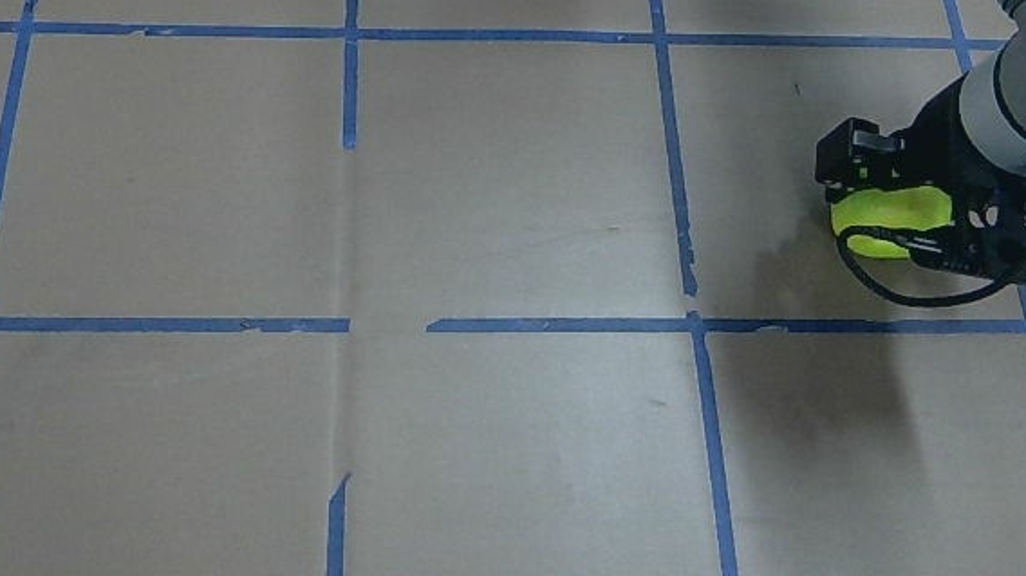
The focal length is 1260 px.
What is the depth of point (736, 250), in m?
0.894
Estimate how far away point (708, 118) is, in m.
0.945
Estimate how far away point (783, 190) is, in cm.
91.5
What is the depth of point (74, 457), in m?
0.800
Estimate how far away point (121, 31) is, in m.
0.961
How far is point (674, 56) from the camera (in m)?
0.980
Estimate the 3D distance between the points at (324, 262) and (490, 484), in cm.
18.9
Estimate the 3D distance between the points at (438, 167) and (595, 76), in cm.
14.3
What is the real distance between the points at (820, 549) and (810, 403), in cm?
9.4
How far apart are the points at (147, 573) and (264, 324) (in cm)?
17.3
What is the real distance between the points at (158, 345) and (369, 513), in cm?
18.0
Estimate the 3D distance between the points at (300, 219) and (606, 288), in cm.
21.9
